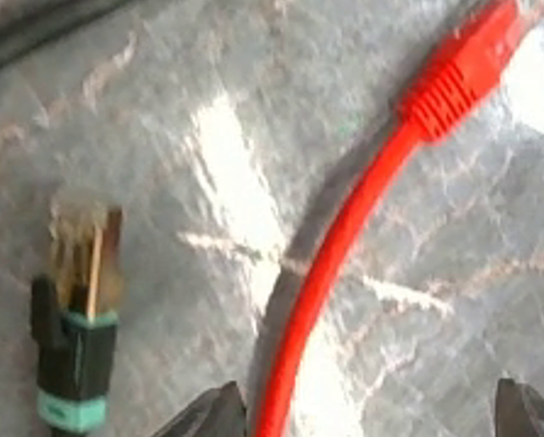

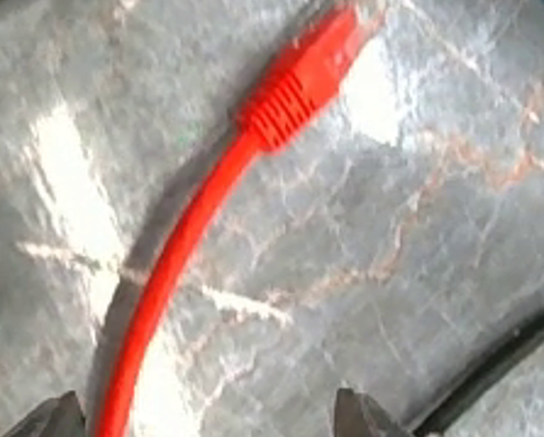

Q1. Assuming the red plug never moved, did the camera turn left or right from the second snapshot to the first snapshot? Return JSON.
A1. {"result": "left"}

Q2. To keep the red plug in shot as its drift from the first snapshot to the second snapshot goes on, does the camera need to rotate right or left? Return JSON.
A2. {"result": "left"}

